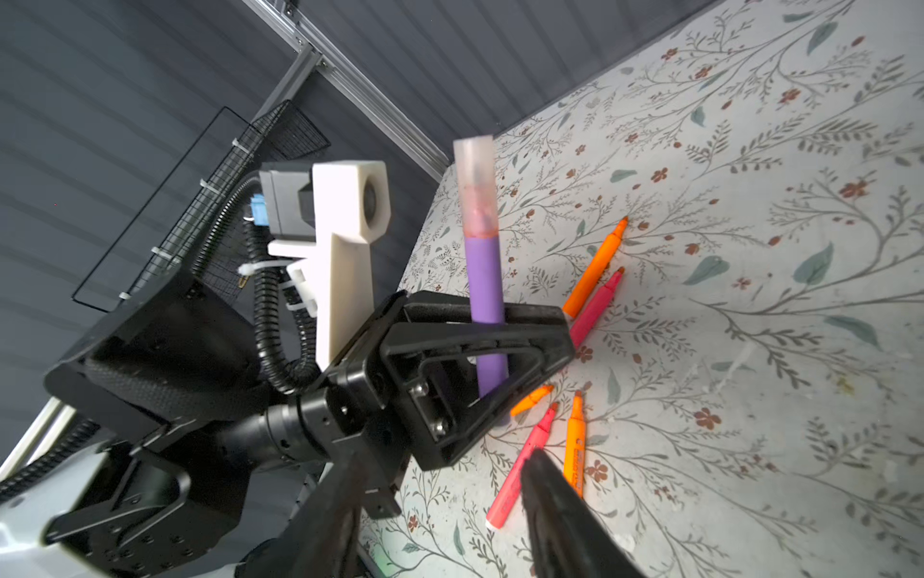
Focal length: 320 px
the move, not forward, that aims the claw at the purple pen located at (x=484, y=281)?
right: 1.8 centimeters; up: 2.6 centimeters

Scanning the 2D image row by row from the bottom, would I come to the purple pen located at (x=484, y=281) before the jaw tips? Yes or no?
no

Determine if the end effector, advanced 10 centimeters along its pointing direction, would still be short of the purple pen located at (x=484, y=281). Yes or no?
no

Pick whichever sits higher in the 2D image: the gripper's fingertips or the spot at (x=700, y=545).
the gripper's fingertips

